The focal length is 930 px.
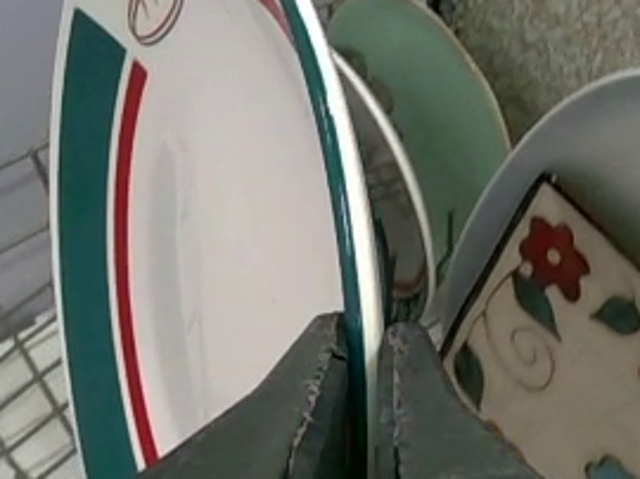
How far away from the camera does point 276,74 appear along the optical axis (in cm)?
19.0

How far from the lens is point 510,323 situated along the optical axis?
1.592ft

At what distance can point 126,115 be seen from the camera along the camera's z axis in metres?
0.245

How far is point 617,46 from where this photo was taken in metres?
0.494

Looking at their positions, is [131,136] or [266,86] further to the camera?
[131,136]

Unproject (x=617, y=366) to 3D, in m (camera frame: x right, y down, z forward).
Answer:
(0.142, 0.061, 0.434)

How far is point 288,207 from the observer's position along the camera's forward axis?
19.4 centimetres

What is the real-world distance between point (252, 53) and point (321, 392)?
0.347ft

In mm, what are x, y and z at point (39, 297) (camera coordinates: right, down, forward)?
(-190, 40, 654)

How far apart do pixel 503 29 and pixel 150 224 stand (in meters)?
0.382

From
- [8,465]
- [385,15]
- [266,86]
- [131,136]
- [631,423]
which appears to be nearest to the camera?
[266,86]

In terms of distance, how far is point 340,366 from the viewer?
0.121m

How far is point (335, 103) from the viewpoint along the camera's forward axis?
141mm

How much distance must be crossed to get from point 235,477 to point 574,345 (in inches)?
15.56

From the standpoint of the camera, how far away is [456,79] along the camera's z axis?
0.527 m

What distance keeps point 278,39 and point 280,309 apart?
56 mm

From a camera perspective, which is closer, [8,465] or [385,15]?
[385,15]

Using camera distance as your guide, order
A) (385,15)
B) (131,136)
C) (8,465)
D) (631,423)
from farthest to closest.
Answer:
(8,465)
(385,15)
(631,423)
(131,136)

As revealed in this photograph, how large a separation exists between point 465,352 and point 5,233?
301 millimetres

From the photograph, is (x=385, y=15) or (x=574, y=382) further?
(x=385, y=15)

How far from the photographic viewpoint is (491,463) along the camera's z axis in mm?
86

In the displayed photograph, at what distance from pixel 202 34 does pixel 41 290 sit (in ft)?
1.560

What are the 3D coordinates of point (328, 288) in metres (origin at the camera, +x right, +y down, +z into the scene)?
(0.002, 0.009, 0.181)
